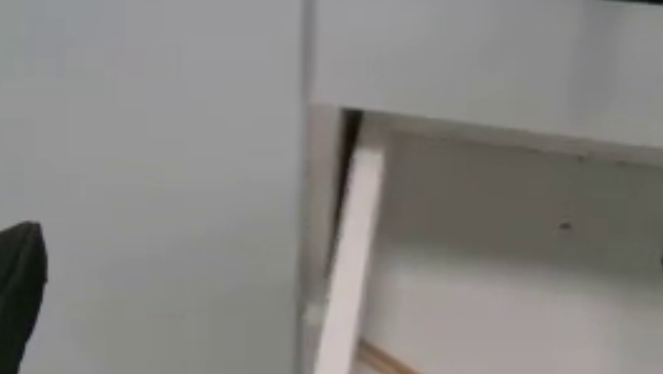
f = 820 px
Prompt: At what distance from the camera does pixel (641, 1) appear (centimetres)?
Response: 37.4 cm

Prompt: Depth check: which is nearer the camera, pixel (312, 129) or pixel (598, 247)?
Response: pixel (312, 129)

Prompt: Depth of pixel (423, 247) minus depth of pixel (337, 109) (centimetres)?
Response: 12.5 cm

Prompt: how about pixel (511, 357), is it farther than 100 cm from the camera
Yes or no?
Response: no

